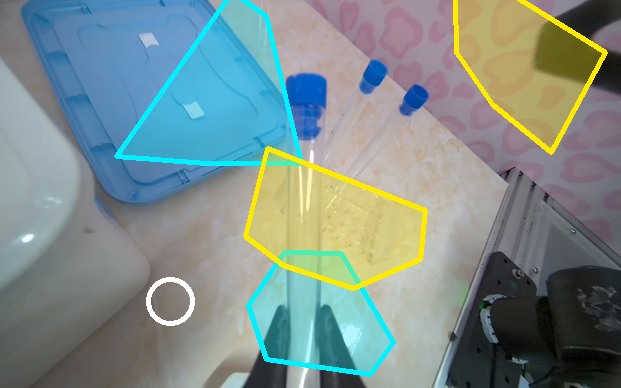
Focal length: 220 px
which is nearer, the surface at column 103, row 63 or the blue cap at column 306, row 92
the blue cap at column 306, row 92

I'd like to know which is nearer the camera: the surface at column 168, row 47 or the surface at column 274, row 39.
the surface at column 168, row 47

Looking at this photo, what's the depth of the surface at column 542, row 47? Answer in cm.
roughly 8 centimetres

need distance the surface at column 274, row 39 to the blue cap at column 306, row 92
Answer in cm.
roughly 42 centimetres

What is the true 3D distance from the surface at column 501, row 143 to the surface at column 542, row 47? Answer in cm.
roughly 48 centimetres

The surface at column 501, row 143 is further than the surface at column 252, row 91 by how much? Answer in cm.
roughly 10 centimetres

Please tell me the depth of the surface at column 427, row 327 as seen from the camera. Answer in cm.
roughly 26 centimetres

